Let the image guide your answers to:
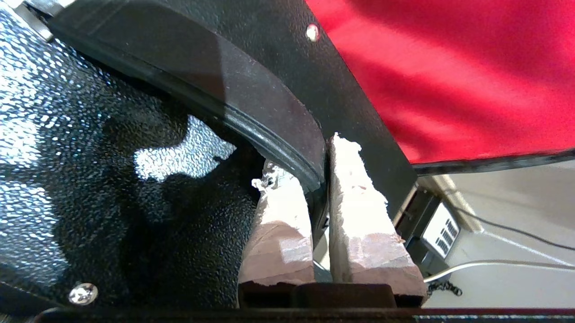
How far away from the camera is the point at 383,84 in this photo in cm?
24.4

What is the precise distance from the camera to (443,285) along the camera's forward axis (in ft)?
2.248

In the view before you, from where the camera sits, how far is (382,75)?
0.238 m

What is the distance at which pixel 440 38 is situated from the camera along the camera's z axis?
0.197 metres

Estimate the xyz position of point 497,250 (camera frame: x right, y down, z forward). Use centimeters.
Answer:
(46.5, 19.7, 64.4)

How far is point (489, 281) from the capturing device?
63.7 centimetres

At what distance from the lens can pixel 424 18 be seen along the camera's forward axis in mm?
191

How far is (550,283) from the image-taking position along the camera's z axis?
1.858ft

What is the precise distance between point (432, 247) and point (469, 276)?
0.456 ft

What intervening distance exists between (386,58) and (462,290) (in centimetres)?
66.6

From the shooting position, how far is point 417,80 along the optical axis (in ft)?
0.748

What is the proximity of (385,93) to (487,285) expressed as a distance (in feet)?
2.030

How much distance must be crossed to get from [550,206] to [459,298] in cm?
37.3

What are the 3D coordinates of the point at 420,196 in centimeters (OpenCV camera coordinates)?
(28.0, 7.2, 61.6)

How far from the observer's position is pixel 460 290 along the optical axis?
0.669 m

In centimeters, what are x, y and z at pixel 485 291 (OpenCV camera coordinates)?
(43.3, 28.2, 63.4)
